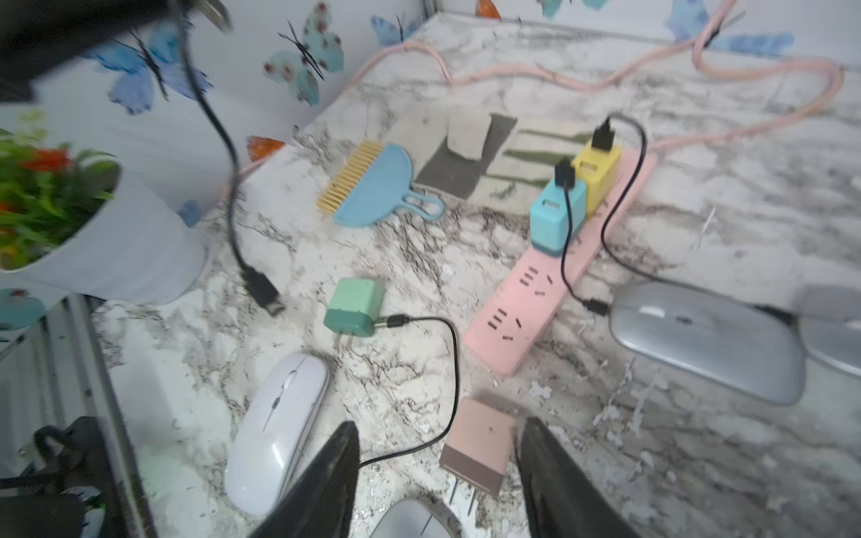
Answer right or left: which side of the pink charger at (478, 442) is the gripper on in the image?
Left
To head to the pink strip at (525, 317), should the pink charger at (478, 442) move down or up in the image?
Up
Horizontally in the frame, is the pink strip at (525, 317) to the right or left of the hand?
Right
